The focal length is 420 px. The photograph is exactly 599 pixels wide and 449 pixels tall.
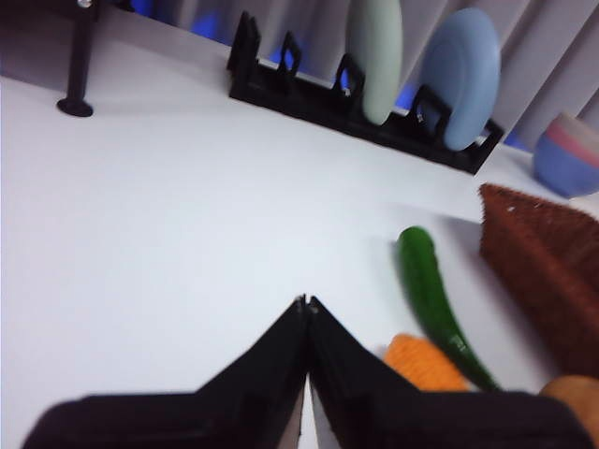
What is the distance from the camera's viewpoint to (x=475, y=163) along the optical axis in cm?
65.9

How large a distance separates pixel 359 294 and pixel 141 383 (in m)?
0.173

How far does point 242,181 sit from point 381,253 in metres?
0.143

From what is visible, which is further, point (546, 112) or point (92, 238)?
point (546, 112)

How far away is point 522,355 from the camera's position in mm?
346

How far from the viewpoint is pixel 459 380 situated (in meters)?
0.239

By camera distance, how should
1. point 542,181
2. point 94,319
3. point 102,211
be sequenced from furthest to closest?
point 542,181
point 102,211
point 94,319

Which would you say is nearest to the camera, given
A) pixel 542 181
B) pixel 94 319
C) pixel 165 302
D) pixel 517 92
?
pixel 94 319

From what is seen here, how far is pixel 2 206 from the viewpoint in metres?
0.258

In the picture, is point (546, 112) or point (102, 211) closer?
point (102, 211)

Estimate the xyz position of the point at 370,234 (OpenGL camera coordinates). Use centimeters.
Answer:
(6.1, -0.9, -40.5)

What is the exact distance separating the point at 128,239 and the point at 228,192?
0.354ft

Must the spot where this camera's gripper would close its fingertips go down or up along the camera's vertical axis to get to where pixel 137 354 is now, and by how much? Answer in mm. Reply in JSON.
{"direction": "down", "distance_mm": 40}

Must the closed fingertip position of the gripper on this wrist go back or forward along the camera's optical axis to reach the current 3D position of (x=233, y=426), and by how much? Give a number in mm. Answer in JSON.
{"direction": "back", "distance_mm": 81}

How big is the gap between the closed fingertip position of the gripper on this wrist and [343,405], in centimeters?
6.0

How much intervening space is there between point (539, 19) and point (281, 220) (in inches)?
29.07

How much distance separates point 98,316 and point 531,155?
96.1cm

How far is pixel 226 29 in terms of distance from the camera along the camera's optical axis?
70.7 cm

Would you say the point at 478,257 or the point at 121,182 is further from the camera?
the point at 478,257

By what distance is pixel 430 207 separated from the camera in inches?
20.10

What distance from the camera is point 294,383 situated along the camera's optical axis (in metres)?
0.101

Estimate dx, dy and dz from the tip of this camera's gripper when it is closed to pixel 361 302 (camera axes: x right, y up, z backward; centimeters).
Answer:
(4.2, -3.2, -18.9)

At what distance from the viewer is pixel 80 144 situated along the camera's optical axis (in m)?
0.334

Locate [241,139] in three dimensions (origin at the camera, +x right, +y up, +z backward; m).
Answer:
(-0.069, 0.091, -0.453)

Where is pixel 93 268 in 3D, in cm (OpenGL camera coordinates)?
(-12.5, -2.5, -24.9)

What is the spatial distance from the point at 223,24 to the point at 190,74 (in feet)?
0.703

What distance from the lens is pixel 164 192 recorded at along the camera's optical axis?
0.330m
